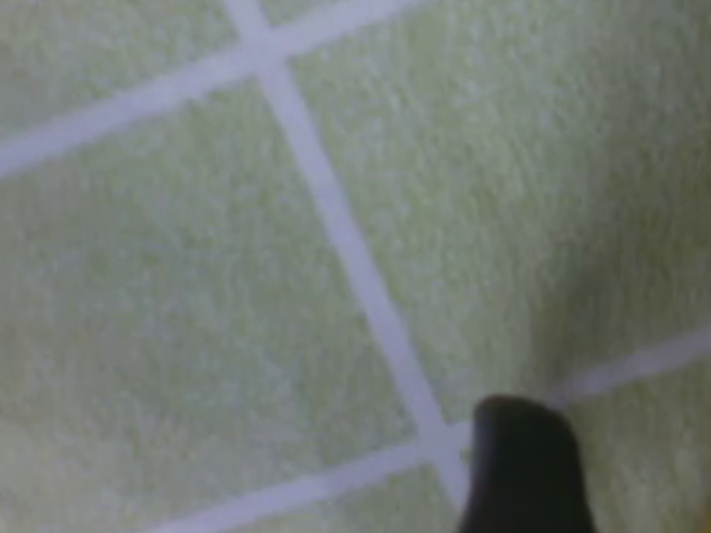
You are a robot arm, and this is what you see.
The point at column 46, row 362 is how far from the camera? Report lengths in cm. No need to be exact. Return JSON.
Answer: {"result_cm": 11}
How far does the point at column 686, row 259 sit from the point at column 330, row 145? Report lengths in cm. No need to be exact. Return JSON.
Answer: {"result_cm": 3}
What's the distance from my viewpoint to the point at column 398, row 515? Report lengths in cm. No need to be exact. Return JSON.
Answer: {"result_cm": 11}
